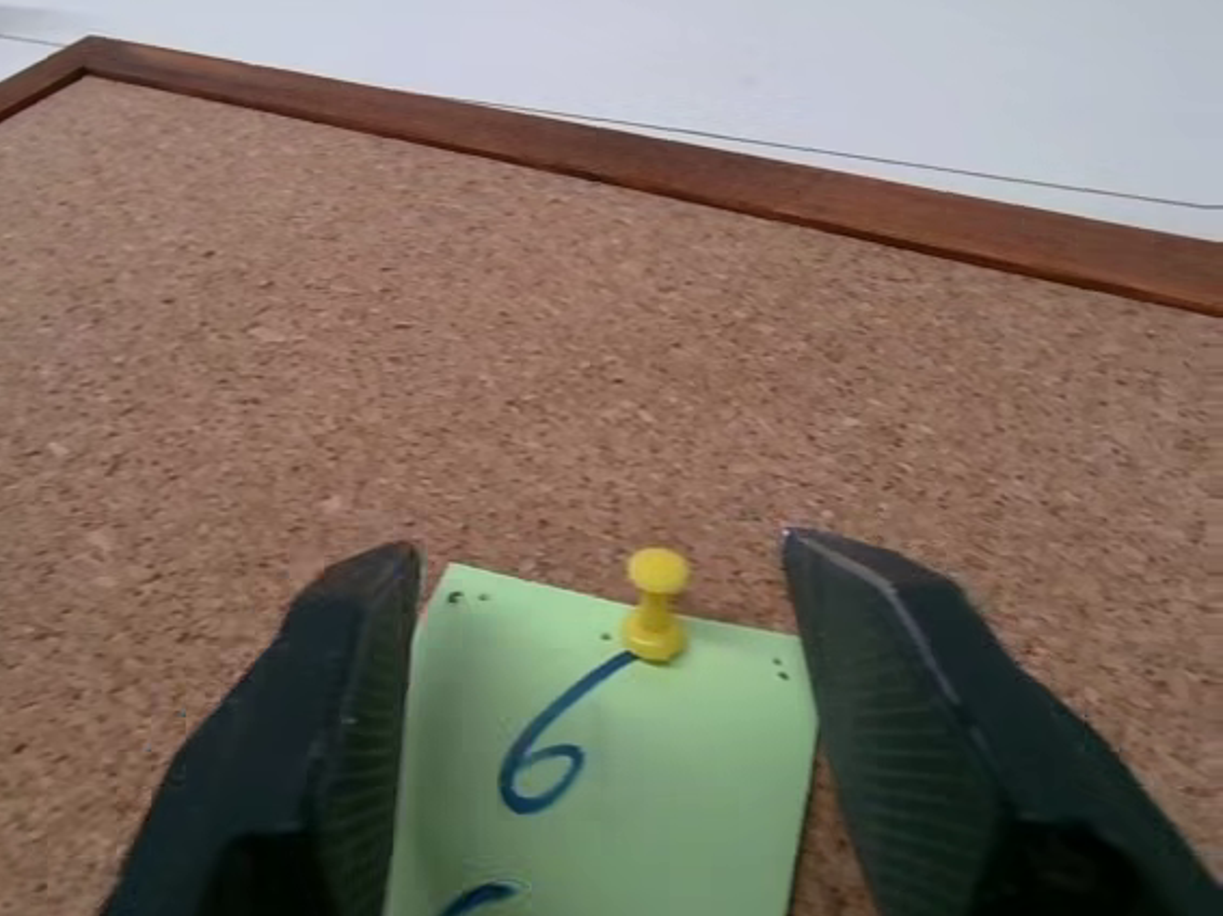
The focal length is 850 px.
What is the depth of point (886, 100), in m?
0.207
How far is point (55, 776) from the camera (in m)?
0.103
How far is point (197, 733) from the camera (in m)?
0.070
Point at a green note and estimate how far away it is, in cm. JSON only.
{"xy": [595, 789], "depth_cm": 9.5}
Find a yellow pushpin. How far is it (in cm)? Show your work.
Location: (655, 601)
Edges: (654, 662), (658, 547)
Size in pixels = sqrt((658 - 654)**2 + (662 - 547)**2) = 115 px
Actual size ~ 1.4 cm
Depth = focal length * actual size / size in pixels = 850 * 1.4 / 115 = 10.3 cm
